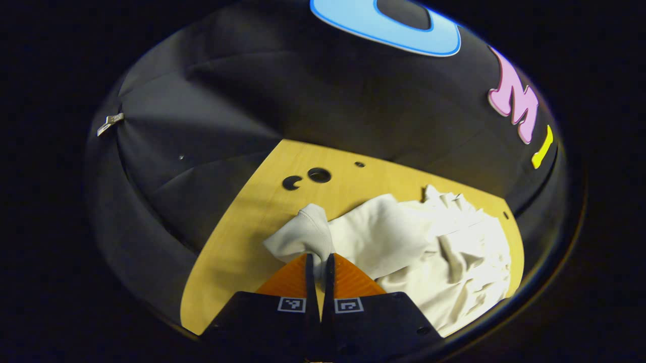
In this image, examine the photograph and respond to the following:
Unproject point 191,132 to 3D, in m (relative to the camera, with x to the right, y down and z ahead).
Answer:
(-0.349, -0.159, 0.307)

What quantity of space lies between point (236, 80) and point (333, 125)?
274 millimetres

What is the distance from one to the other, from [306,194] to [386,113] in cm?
26.6

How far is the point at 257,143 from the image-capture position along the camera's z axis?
44.8cm

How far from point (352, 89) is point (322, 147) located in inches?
8.86

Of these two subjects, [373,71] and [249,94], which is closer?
[373,71]

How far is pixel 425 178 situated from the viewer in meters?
0.425

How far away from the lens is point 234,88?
0.915 feet

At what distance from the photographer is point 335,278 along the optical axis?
0.095 metres

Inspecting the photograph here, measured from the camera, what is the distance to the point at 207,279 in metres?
0.153

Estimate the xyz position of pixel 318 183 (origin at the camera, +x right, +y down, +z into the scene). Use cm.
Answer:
(-0.7, -0.4, 35.2)

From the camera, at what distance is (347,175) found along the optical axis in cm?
38.8

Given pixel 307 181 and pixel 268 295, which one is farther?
pixel 307 181

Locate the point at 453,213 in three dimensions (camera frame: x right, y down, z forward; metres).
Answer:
(0.337, 0.083, 0.307)

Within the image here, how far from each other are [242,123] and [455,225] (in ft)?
2.043

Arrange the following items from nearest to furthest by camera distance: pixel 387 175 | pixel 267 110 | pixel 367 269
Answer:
pixel 367 269 < pixel 267 110 < pixel 387 175

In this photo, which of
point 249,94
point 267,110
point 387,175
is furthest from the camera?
point 387,175

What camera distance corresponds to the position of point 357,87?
0.865ft

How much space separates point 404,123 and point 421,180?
0.207m

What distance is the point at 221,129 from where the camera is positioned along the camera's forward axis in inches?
13.98

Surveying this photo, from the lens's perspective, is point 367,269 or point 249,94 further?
point 249,94

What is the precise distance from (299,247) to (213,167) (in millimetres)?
419

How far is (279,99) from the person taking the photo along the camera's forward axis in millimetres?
318
